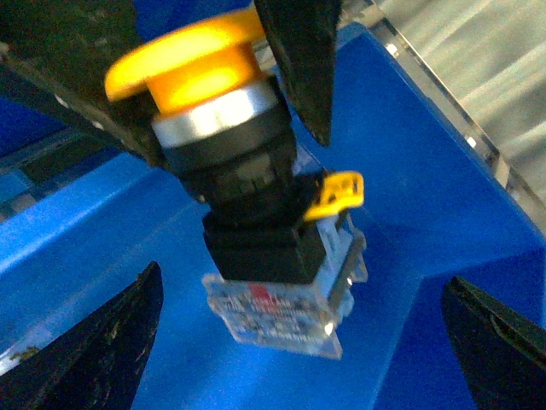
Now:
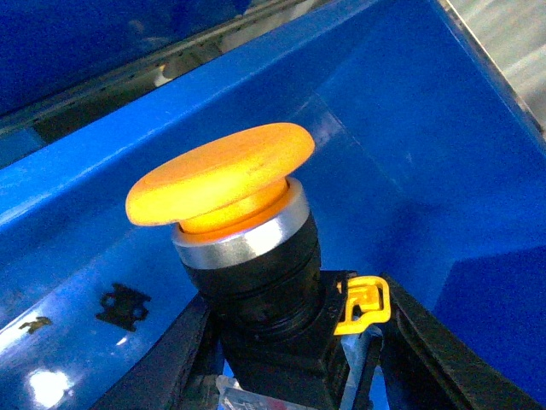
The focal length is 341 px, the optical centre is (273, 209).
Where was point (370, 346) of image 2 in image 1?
on the gripper
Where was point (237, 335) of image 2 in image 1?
on the gripper
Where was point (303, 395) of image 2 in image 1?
on the gripper
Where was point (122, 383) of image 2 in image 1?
on the gripper
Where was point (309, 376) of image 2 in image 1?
on the gripper
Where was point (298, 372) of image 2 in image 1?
on the gripper
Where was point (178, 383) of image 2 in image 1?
on the gripper
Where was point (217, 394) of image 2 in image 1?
on the gripper
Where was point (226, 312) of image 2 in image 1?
on the gripper
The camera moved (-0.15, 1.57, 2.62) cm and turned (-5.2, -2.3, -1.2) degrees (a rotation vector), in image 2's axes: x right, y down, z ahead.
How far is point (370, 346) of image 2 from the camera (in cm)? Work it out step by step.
Match in image 1: it moves with the camera, so can't triangulate
Depth ≈ 8.2 cm
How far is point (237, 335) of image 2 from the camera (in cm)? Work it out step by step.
Match in image 1: it moves with the camera, so can't triangulate
Depth ≈ 7.6 cm
